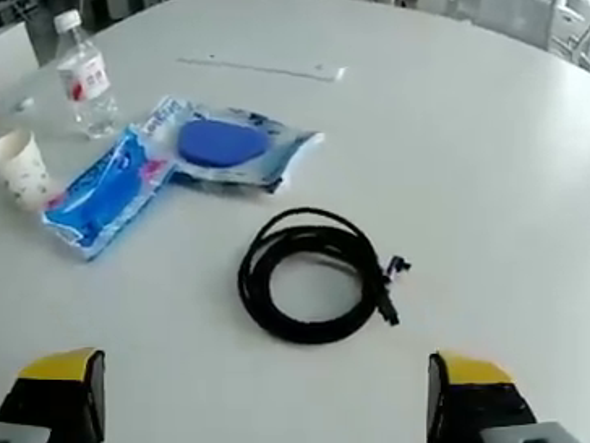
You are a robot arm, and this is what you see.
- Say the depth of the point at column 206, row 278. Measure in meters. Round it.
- About 0.26 meters.
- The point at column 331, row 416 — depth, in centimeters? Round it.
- About 20 centimeters.
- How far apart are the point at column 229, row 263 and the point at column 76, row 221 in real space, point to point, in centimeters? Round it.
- About 15 centimeters.
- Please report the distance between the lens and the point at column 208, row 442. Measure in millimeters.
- About 182 millimeters.
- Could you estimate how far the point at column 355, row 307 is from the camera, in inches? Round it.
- About 9 inches.
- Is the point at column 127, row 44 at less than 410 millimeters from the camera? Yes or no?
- No.
